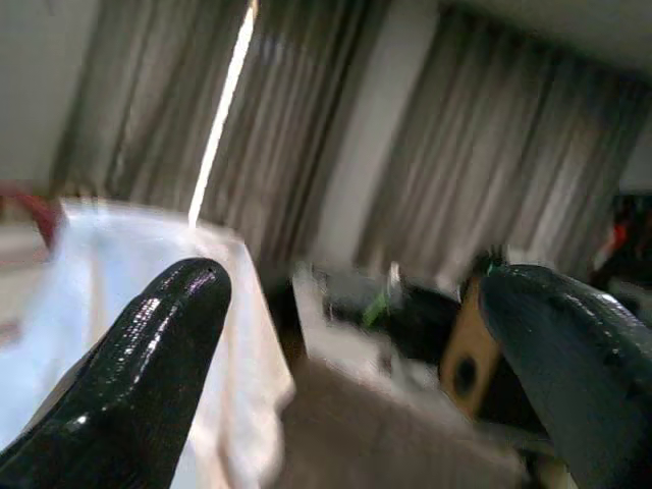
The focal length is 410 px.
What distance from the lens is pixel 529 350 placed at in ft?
0.277

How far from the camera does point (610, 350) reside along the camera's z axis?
2.59 inches

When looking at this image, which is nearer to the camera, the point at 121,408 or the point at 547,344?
the point at 121,408

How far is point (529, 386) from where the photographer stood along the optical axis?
0.086m

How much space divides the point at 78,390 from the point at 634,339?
0.084m

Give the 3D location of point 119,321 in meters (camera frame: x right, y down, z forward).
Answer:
(-0.035, 0.014, 0.071)

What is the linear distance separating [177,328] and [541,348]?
6.9cm

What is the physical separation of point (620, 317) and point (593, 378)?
11 millimetres

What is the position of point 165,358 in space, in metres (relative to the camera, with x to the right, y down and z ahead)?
(-0.026, 0.020, 0.068)

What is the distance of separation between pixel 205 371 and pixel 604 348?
74 mm

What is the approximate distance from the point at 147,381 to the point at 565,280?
0.261ft

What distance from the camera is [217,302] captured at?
0.312 ft

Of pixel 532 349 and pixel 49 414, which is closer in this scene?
pixel 49 414

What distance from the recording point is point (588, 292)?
77 millimetres

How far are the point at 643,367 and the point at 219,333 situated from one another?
8.1 centimetres

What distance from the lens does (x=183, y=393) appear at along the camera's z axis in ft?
0.248

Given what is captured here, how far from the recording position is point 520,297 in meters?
0.087

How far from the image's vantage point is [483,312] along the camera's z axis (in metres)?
0.104

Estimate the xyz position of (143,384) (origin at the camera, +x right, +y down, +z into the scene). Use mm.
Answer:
(-27, 22, 62)

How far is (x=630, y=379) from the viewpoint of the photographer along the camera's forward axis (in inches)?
2.46
